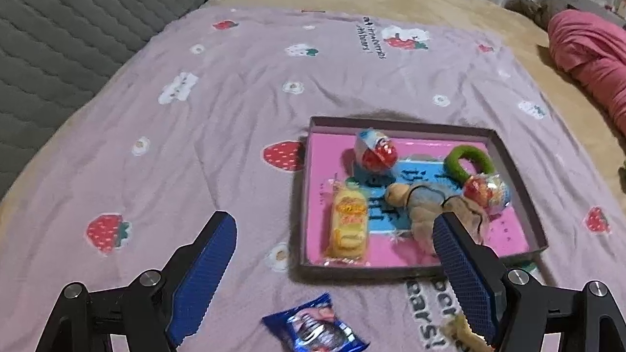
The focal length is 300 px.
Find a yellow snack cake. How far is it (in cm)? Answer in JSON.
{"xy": [350, 223], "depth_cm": 31.3}
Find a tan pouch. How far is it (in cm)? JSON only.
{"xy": [420, 206], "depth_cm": 32.4}
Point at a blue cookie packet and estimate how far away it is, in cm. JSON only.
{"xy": [315, 335], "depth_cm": 22.2}
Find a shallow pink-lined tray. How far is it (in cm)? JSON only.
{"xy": [311, 206], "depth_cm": 35.7}
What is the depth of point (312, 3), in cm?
96.1
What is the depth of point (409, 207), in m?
0.330
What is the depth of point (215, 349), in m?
0.207
